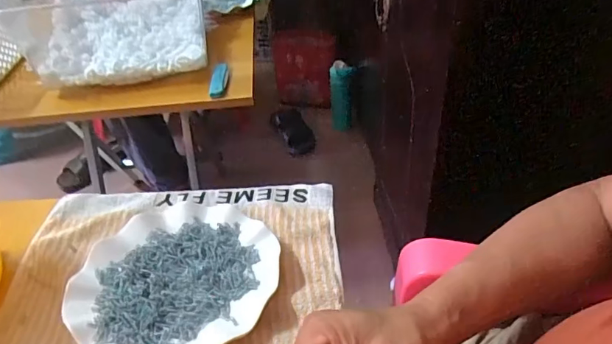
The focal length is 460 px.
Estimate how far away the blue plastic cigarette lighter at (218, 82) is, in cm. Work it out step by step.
Opposite edges: (223, 62), (215, 98)
Actual span ≈ 5.9 cm
Span in the image = √((223 − 215)² + (98 − 62)²) = 37 px
Depth = focal length × actual span / span in the image = 460 × 5.9 / 37 = 73.4 cm
